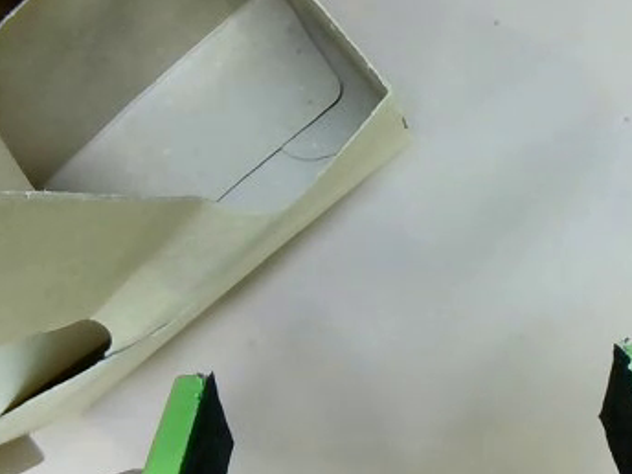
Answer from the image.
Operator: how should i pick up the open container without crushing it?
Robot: grip one of its thin walls gently near the edge and don't squeeze hard.
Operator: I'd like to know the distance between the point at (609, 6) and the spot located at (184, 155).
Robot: 18cm
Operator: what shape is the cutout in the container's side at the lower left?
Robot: a slot with a rounded end
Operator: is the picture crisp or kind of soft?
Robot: a bit soft and grainy
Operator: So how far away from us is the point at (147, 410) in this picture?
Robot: 26cm
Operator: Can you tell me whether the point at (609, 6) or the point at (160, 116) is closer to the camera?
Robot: the point at (609, 6)
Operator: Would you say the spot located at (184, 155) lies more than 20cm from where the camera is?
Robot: yes
